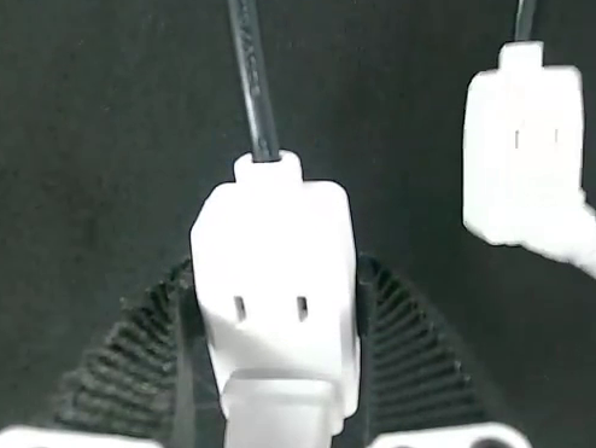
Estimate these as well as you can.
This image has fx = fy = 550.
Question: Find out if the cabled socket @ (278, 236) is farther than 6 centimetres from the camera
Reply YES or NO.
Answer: YES

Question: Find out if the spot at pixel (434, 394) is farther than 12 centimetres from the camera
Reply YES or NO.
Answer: NO

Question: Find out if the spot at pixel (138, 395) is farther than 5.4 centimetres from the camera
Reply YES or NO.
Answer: YES

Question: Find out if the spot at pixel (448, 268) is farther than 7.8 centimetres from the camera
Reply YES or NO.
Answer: YES

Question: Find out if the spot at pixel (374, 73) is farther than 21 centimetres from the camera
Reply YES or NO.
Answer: NO

